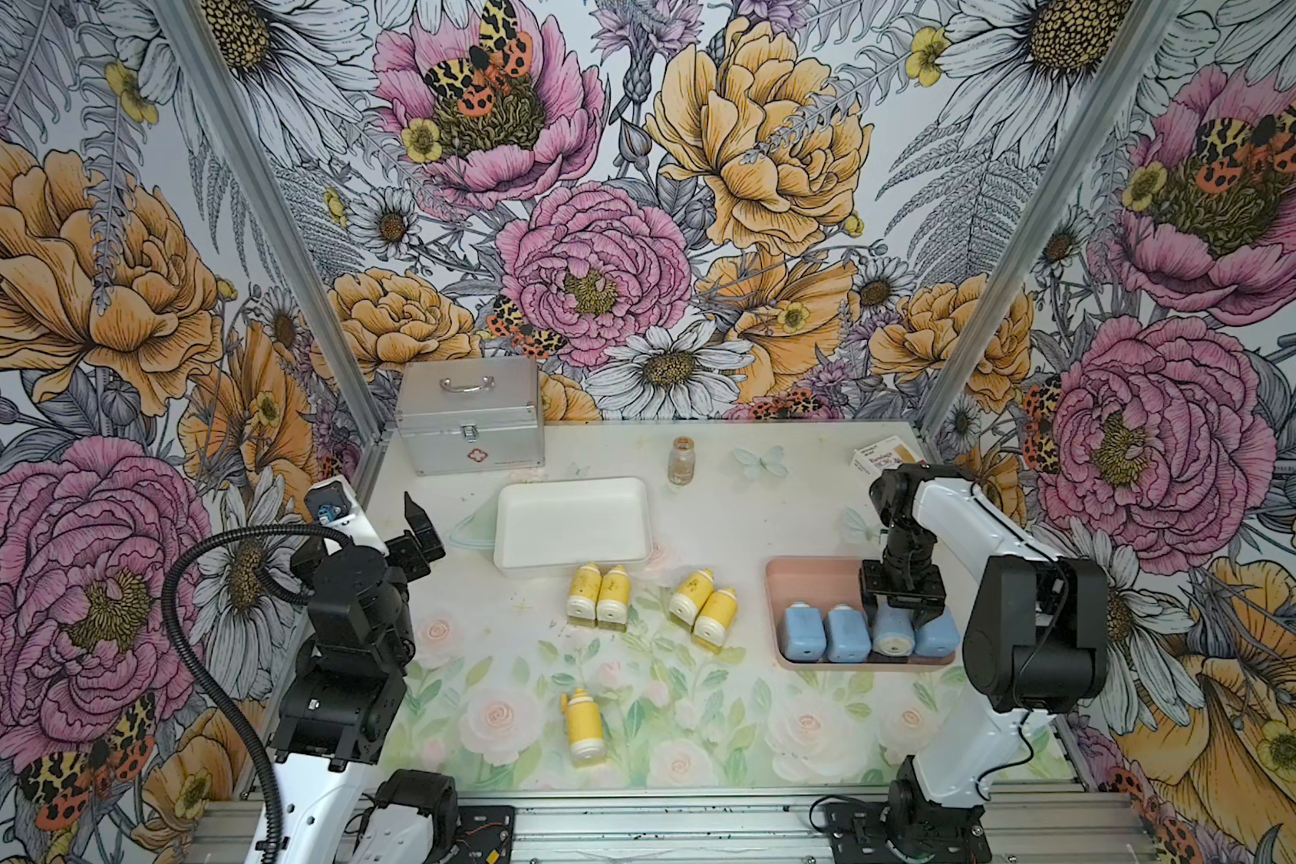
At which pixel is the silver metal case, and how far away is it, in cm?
(452, 416), 105.8 cm
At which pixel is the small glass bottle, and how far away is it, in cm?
(681, 460), 111.1 cm
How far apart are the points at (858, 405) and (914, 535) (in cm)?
57.8
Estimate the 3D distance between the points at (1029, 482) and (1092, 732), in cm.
38.4
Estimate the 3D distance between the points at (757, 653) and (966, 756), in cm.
36.3
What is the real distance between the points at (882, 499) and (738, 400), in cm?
48.7
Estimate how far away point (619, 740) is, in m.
0.838
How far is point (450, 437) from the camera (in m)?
1.072
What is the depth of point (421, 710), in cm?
86.2
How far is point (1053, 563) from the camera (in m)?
0.522
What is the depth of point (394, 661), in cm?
53.9
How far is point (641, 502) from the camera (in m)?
1.102
